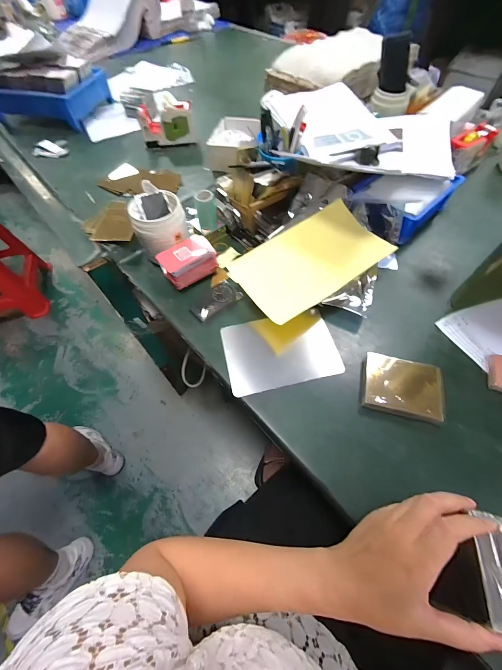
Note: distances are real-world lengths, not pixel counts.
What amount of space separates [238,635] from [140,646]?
11.8cm

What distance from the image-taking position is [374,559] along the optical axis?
249mm

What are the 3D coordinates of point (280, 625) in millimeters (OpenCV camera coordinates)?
(37, 360, 340)

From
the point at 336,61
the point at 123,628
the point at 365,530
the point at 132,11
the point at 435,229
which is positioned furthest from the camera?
the point at 132,11

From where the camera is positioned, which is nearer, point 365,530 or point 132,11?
point 365,530

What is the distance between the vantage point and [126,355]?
4.309 ft

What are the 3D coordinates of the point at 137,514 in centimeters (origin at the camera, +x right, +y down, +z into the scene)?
(-40.3, 64.1, 97.8)

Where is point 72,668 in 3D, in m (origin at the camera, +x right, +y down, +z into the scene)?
(-0.098, 0.182, 0.150)

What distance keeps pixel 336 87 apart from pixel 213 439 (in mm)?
1170

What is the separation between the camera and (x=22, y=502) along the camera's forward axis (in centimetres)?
102.3

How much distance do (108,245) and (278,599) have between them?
615 mm

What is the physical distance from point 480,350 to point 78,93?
1134 millimetres

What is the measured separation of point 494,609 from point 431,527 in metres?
0.066

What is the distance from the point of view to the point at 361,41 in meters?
0.850

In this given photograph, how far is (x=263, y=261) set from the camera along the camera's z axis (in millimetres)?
487

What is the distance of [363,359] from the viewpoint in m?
0.426

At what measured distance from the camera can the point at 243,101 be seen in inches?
41.21

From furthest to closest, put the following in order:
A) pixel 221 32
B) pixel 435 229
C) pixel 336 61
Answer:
1. pixel 221 32
2. pixel 336 61
3. pixel 435 229

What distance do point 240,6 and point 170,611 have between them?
92.43 inches

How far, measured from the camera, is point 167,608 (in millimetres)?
213

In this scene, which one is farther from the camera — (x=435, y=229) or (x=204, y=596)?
(x=435, y=229)

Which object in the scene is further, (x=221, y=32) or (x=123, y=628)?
(x=221, y=32)

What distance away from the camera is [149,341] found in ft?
3.036
